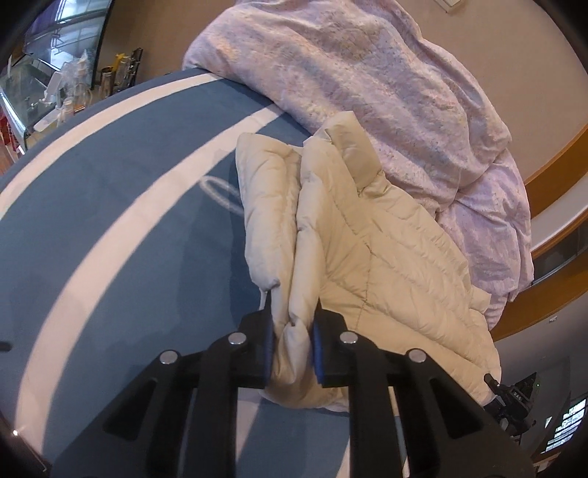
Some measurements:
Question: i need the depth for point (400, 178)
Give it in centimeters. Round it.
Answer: around 37 centimeters

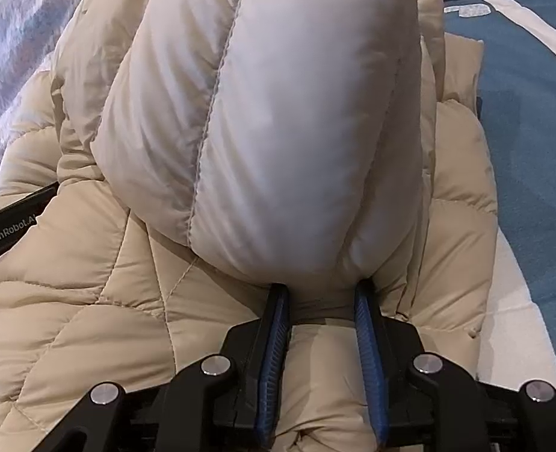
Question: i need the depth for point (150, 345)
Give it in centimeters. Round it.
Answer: around 11 centimeters

